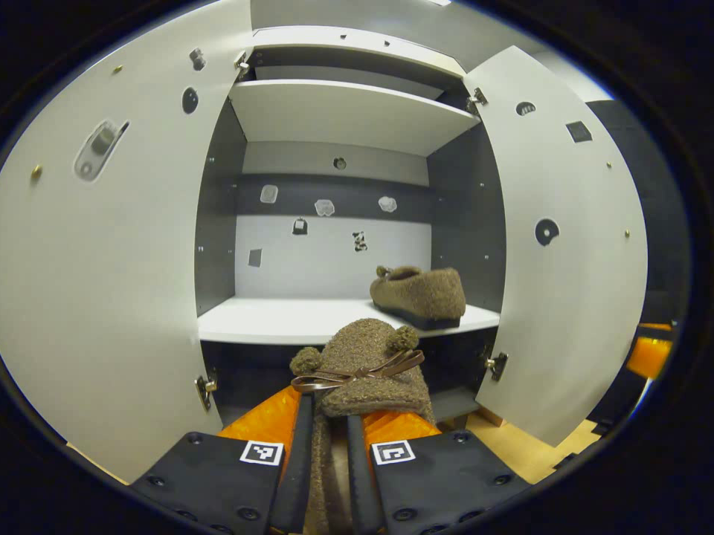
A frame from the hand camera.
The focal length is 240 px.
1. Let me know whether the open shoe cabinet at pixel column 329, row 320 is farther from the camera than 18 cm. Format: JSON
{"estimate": true}
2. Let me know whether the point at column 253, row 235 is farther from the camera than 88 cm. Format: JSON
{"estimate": false}
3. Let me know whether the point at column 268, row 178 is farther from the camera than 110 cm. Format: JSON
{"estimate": false}
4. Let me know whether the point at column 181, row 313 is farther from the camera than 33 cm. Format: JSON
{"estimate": false}
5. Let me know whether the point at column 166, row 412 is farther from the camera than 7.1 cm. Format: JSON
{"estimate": true}
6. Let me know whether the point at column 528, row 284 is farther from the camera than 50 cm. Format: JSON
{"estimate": false}
